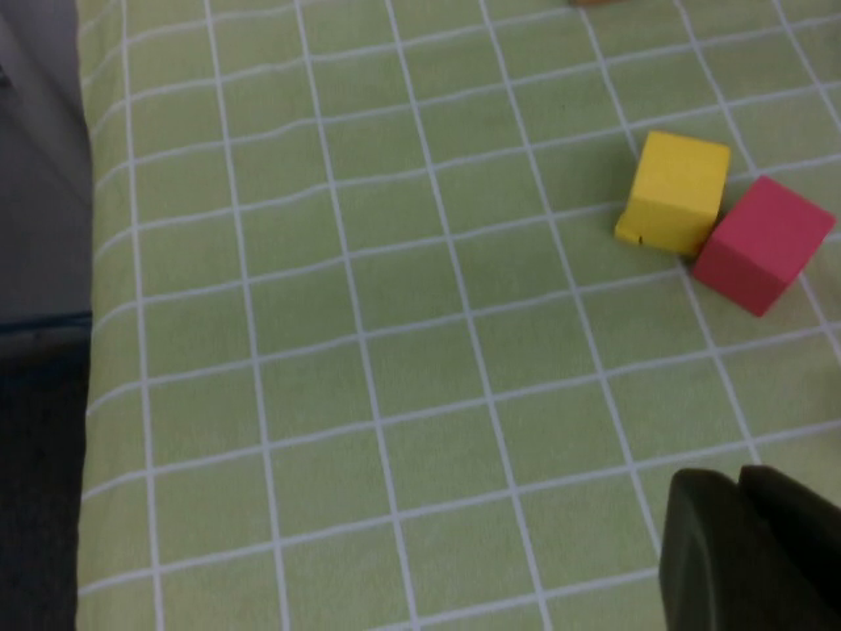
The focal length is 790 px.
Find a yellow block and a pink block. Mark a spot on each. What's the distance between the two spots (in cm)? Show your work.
Yellow block: pixel (670, 213), depth ≈ 33.7 cm
Pink block: pixel (766, 239), depth ≈ 32.2 cm
Gap in the image plane ≈ 3.6 cm
Depth gap = 33.7 − 32.2 = 1.5 cm
Total distance = √(gap in the image plane² + depth gap²) = √(3.6² + 1.5²) = 3.9 cm
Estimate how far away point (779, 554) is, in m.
0.086
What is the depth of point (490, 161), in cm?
39.2
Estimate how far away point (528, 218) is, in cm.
37.6
